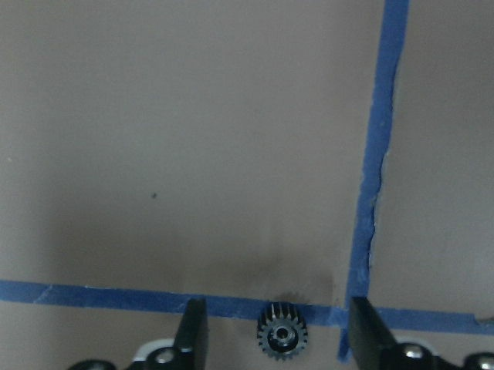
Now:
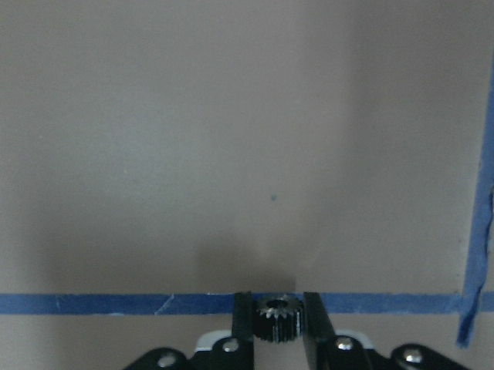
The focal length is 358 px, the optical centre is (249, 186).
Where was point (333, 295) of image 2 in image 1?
[212, 298]
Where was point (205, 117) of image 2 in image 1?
[88, 110]
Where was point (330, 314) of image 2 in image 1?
[209, 316]
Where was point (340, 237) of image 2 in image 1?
[220, 239]
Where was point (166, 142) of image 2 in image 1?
[48, 132]
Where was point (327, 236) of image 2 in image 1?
[207, 237]
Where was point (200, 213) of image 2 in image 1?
[80, 205]
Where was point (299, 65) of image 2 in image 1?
[182, 65]
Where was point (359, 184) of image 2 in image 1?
[240, 188]
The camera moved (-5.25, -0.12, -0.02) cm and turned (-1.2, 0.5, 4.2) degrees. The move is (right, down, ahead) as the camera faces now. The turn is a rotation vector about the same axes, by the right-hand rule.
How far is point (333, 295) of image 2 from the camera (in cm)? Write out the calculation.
Same point in image 1: (212, 298)
Lens distortion: small
Without the rotation = (212, 298) rotated by (1.2, -0.5, -4.2) degrees = (217, 292)
Parallax in x = 217 - 333 = -116 px
Pixels from centre = 217 - 249 = -32 px
Depth = (focal length × move right - pixels from centre × move ahead) / parallax = (358 × (-5.25) - (-32) × (-0.02)) / (-116) = (-1879.5 - 0.64) / (-116) = -1880.14 / (-116) = 16.2 cm
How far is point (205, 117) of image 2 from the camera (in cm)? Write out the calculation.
Same point in image 1: (88, 110)
Lens distortion: small
Without the rotation = (88, 110) rotated by (1.2, -0.5, -4.2) degrees = (78, 114)
Parallax in x = 78 - 205 = -127 px
Pixels from centre = 78 - 249 = -171 px
Depth = (focal length × move right - pixels from centre × move ahead) / parallax = (358 × (-5.25) - (-171) × (-0.02)) / (-127) = (-1879.5 - 3.42) / (-127) = -1882.92 / (-127) = 14.8 cm
